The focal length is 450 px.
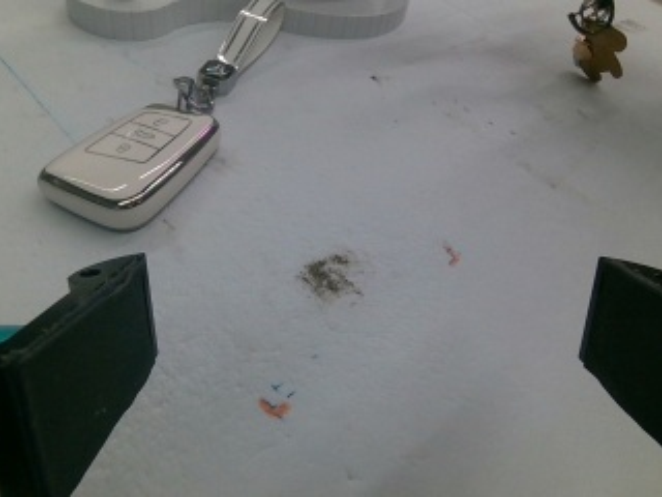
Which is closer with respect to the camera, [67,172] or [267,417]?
[267,417]

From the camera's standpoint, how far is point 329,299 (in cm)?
16.5

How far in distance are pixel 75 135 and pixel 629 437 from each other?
244 millimetres

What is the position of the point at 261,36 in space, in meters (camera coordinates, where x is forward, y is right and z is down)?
(0.263, -0.041, -0.125)

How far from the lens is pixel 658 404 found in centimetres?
7.5

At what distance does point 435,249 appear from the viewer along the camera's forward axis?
0.193 meters

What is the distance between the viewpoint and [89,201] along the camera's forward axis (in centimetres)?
15.4

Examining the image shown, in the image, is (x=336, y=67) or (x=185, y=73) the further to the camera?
(x=336, y=67)

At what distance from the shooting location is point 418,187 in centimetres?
21.7

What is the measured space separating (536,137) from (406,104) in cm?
8.2

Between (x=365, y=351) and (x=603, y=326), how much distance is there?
81mm

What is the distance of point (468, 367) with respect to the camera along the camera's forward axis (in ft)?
0.521

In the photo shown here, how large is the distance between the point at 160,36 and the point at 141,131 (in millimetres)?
111

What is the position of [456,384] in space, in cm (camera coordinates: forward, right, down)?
(15.3, 4.3, 4.6)

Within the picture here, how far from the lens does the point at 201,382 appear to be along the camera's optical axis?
135 mm

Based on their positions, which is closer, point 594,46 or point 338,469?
point 338,469

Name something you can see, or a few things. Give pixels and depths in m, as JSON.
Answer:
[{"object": "key fob", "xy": [133, 160], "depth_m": 0.165}, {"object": "tan charm", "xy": [598, 52], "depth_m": 0.323}]

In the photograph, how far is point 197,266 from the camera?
16.1 cm
